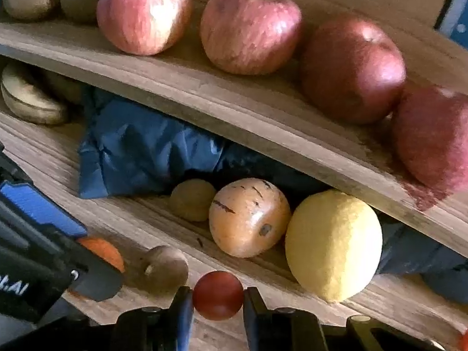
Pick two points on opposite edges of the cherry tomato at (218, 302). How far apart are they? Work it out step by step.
Actual span ≈ 2.2 cm
Opposite edges: (218, 271), (218, 320)
Span in pixels = 320 - 271 = 49 px
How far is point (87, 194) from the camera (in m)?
0.217
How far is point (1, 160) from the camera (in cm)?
12.6
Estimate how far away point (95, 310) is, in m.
0.175
